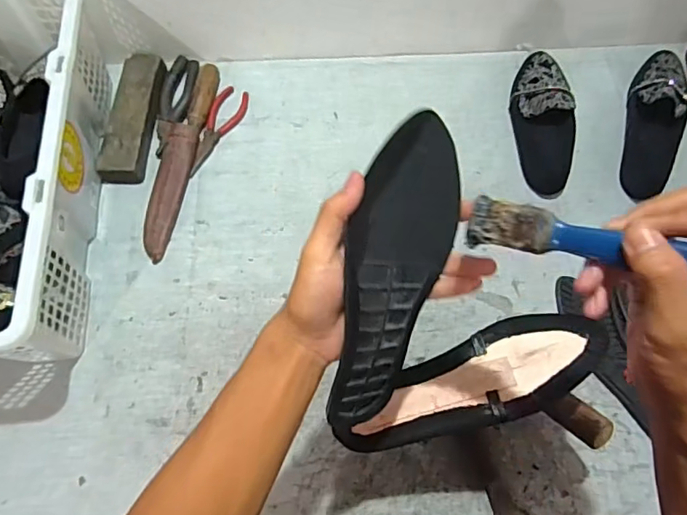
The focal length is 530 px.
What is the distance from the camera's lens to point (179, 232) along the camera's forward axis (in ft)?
2.36

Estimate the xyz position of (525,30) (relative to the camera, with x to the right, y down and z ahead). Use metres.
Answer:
(0.278, -0.345, 0.787)

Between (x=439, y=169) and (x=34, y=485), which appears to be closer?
(x=439, y=169)

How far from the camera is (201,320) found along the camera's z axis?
2.203ft

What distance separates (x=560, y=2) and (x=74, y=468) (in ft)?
2.82

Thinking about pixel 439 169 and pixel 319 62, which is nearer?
pixel 439 169

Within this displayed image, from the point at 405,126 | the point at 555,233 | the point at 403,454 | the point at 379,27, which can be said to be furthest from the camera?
the point at 379,27

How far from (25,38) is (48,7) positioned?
55 millimetres

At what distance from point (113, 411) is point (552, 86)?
71.7 cm

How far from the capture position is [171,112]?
2.546ft

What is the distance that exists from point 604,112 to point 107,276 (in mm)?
736

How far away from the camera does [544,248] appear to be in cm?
29.0

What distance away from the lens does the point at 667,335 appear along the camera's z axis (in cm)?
23.9

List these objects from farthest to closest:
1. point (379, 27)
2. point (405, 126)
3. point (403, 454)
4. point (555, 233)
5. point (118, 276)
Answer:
point (379, 27), point (118, 276), point (403, 454), point (405, 126), point (555, 233)

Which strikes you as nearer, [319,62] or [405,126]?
[405,126]

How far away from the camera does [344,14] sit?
2.487 feet

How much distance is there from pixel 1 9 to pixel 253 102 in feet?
1.04

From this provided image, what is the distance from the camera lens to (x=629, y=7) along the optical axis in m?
0.75

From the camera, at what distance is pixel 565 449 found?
1.925 ft

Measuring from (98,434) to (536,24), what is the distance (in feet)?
2.63

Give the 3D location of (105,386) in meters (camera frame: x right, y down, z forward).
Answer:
(-0.272, 0.150, 0.641)

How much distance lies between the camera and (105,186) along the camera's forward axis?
0.75 metres

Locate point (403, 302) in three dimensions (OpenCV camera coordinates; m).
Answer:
(0.043, 0.031, 0.366)
